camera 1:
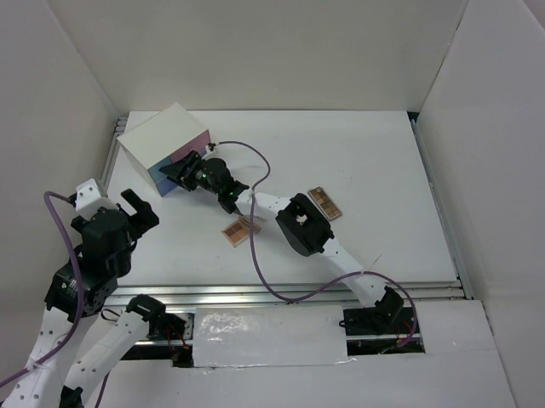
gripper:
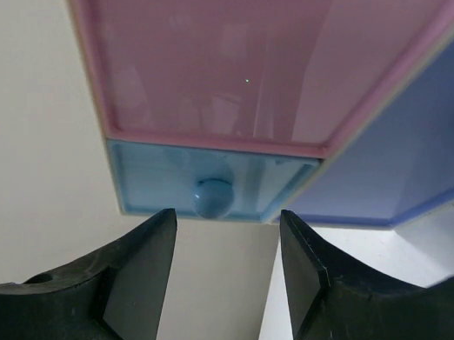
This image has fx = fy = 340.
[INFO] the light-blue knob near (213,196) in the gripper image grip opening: 17 millimetres
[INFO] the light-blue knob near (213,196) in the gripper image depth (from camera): 138 millimetres
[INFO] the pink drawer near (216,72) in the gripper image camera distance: 83 millimetres
